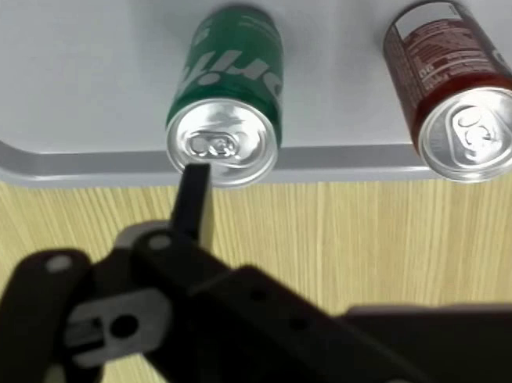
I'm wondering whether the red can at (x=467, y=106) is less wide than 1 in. no
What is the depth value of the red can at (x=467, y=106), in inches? approximately 10.1 in
